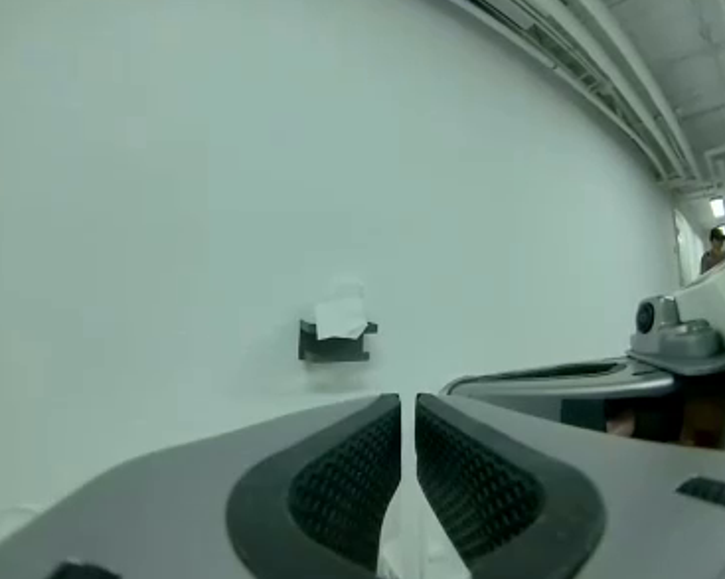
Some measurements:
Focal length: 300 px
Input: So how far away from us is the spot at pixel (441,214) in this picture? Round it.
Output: 95 centimetres, roughly.
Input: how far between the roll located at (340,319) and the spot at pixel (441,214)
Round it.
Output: Straight line: 51 centimetres.
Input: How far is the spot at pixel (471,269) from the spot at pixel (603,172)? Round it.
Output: It comes to 162 centimetres.
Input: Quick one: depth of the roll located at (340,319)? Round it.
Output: It's about 70 centimetres away.
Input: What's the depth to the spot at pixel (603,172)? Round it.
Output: Estimated at 160 centimetres.
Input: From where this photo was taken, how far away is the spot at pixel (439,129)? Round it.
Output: Estimated at 96 centimetres.
